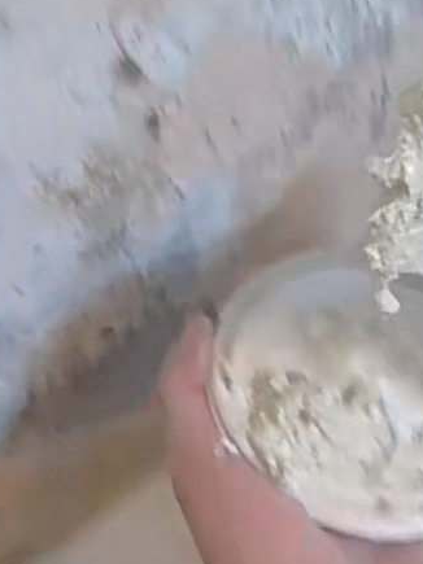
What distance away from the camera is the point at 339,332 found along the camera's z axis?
295 mm

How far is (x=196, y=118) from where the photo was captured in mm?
272

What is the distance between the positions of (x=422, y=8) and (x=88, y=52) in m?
0.121

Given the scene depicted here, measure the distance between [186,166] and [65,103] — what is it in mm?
61

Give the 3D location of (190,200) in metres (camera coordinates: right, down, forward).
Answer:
(-0.008, -0.031, 0.306)

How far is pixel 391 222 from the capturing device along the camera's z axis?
0.180 metres

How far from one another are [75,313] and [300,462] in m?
0.126

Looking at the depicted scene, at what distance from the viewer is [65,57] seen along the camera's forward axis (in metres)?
0.228

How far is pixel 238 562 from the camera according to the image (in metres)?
0.233

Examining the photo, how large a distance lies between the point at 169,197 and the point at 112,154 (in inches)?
1.43

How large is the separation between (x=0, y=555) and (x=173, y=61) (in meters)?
0.356

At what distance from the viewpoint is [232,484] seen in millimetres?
241

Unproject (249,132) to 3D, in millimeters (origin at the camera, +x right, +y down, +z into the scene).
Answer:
(14, -54, 290)

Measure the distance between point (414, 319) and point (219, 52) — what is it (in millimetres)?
122

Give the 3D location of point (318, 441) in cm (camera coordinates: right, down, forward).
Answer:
(3.3, 4.9, 25.7)

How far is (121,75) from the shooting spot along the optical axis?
24.1 cm

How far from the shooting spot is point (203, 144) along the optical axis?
11.21 inches

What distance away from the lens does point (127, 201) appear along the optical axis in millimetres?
291
